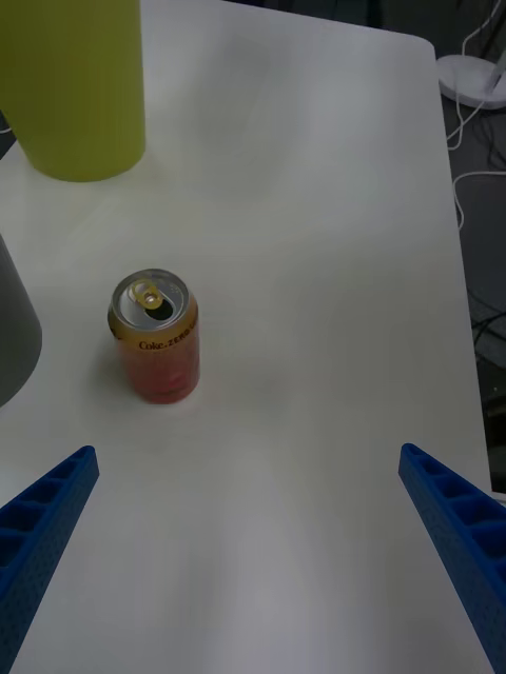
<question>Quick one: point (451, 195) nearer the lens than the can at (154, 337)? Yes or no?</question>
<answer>no</answer>
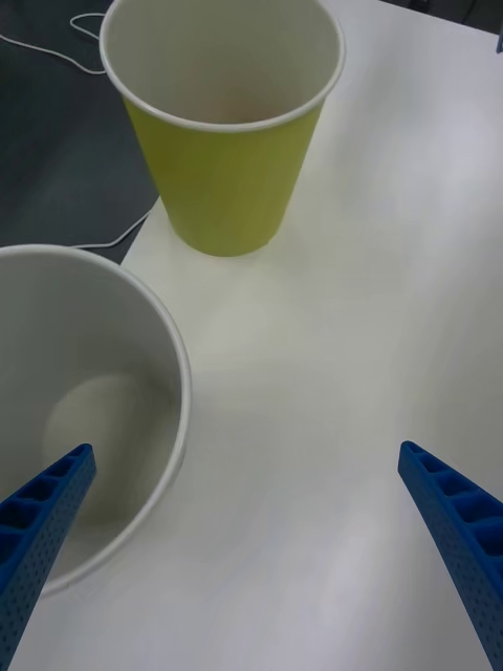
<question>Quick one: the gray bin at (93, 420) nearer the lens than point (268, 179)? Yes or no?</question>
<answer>no</answer>
